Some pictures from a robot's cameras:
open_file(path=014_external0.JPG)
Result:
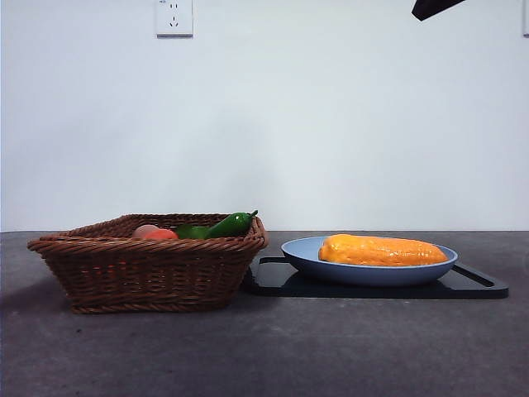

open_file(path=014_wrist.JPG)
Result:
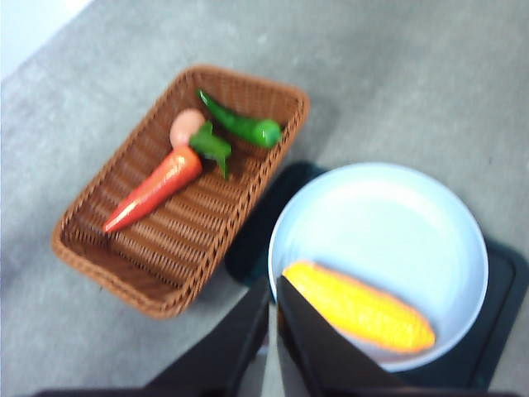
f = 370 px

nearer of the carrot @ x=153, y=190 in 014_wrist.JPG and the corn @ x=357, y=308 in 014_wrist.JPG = corn
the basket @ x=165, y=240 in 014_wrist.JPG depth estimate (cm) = 43.5
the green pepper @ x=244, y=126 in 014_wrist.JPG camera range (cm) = 44.3
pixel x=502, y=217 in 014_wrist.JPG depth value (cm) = 38.0
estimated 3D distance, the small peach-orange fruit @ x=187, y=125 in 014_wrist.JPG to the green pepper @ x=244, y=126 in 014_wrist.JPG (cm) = 7.4
